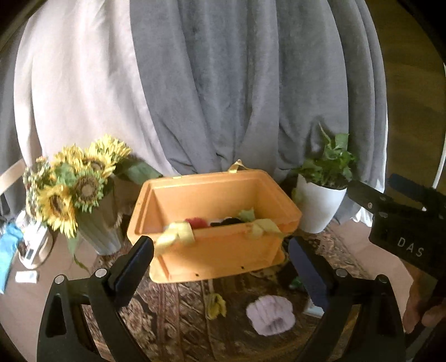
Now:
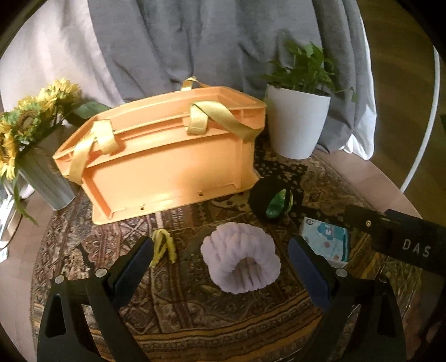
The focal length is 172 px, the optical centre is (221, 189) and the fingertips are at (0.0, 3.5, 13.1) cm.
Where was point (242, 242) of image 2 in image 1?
[277, 310]
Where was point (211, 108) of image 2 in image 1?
[267, 225]
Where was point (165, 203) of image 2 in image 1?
[216, 272]
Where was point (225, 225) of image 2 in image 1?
[265, 297]
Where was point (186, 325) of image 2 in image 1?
[233, 354]
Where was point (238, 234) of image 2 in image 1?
[274, 305]
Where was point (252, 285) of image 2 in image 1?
[276, 331]
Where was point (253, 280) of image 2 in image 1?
[277, 328]
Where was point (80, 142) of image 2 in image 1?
[163, 234]
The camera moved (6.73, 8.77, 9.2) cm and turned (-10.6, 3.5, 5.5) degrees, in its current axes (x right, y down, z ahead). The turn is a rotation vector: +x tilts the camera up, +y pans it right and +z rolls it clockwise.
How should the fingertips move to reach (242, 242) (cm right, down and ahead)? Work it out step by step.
Match in image 1: (277, 310)
Lens distortion: too large to triangulate
Depth: about 14.0 cm
Right of the camera: about 1.8 cm
Down from the camera: about 4.6 cm
Offset = (right, down, depth) - fingertips = (1.8, 4.6, 14.0) - (0.0, 3.5, 13.1) = (1.8, 1.1, 0.9) cm
Between the fingers? maybe
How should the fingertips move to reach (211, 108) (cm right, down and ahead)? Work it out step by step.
Match in image 1: (267, 225)
Lens distortion: too large to triangulate
Depth: about 16.5 cm
Right of the camera: about -1.0 cm
Down from the camera: about -8.4 cm
Offset = (right, down, depth) - fingertips = (-1.0, -8.4, 16.5) - (0.0, 3.5, 13.1) = (-1.0, -11.9, 3.4) cm
Between the fingers? no
